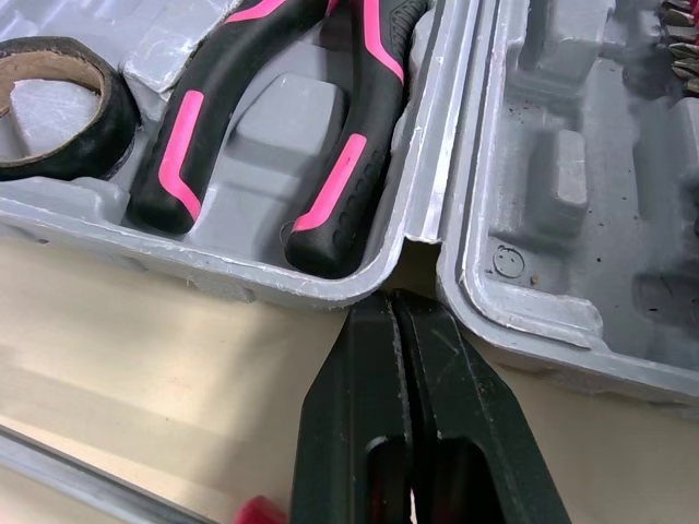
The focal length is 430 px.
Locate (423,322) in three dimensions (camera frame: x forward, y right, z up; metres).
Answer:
(0.072, 0.012, -0.010)

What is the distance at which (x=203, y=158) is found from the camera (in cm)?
9.5

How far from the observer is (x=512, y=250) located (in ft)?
0.345

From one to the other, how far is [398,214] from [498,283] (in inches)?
0.89

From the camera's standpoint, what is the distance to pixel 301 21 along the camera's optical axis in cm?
12.0

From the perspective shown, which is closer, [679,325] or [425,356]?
[425,356]

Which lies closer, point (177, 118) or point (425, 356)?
point (425, 356)

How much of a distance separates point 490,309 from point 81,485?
0.086m

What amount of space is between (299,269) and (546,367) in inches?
2.03

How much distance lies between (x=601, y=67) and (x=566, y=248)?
0.203 ft

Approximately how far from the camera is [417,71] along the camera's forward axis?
0.100m

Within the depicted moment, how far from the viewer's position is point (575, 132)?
11.2 centimetres

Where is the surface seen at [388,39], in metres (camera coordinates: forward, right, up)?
(0.108, 0.010, 0.057)

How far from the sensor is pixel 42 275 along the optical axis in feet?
0.327

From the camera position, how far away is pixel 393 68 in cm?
10.4

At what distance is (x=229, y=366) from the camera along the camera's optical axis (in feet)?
0.315

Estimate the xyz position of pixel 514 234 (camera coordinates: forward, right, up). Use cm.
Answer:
(10.6, 4.1, 0.7)

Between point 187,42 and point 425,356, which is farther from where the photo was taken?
point 187,42

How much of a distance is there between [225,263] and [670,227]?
105mm

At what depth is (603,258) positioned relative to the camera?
0.105 m

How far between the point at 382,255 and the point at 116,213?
2.43 inches
